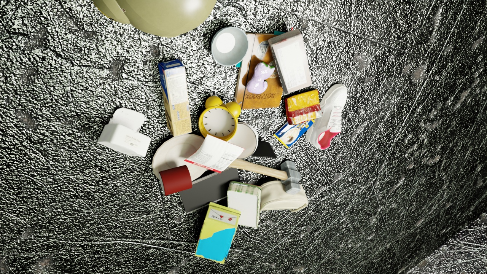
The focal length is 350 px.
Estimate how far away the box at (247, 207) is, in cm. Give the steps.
Edges: (244, 183), (244, 225)
Actual size: about 15.2 cm
Size in pixels = 225 - 183 = 42 px
Distance = focal length * actual size / size in pixels = 350 * 15.2 / 42 = 126.7 cm
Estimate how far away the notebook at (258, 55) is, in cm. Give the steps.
Edges: (258, 33), (258, 108)
Actual size: about 22.2 cm
Size in pixels = 108 - 33 = 75 px
Distance = focal length * actual size / size in pixels = 350 * 22.2 / 75 = 103.6 cm
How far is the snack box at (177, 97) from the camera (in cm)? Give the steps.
Edges: (170, 60), (181, 134)
Actual size: about 20.4 cm
Size in pixels = sqrt((181 - 170)^2 + (134 - 60)^2) = 75 px
Distance = focal length * actual size / size in pixels = 350 * 20.4 / 75 = 95.2 cm
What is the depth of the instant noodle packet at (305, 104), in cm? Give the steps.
Edges: (285, 112), (319, 102)
Actual size: about 11.7 cm
Size in pixels = sqrt((319 - 285)^2 + (112 - 102)^2) = 35 px
Distance = focal length * actual size / size in pixels = 350 * 11.7 / 35 = 117.0 cm
